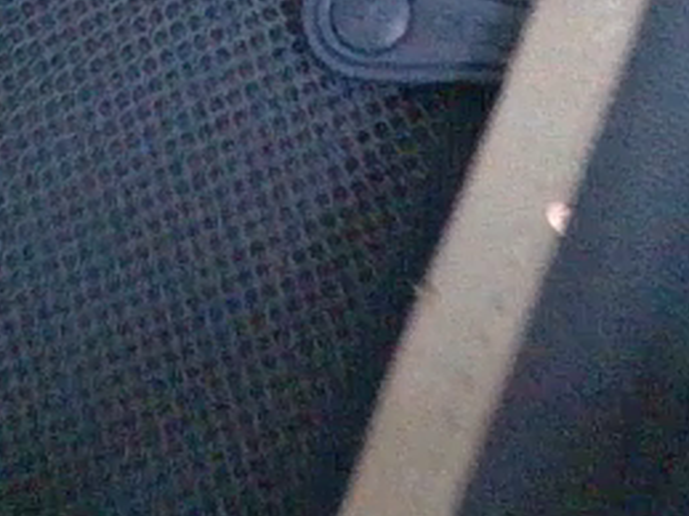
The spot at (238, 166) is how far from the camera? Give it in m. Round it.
Depth: 0.11 metres.

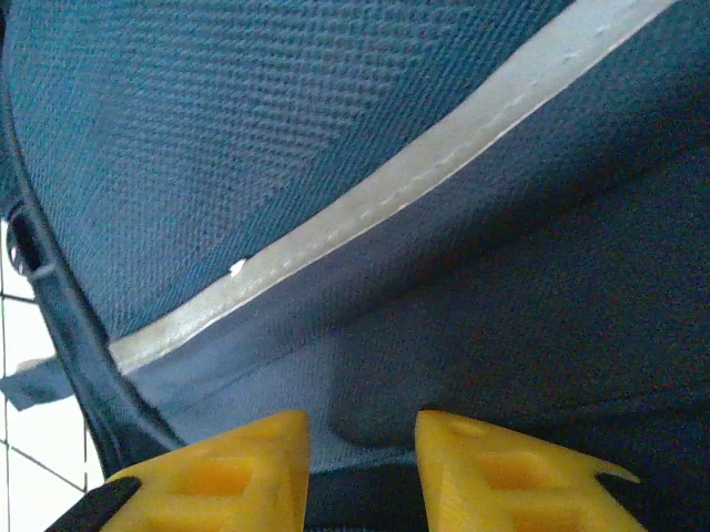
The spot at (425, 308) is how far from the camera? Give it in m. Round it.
Depth: 0.08 metres.

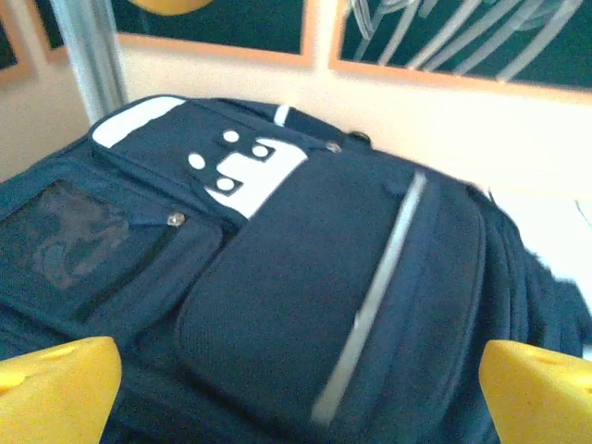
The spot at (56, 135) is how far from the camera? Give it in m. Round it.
Depth: 0.39 metres.

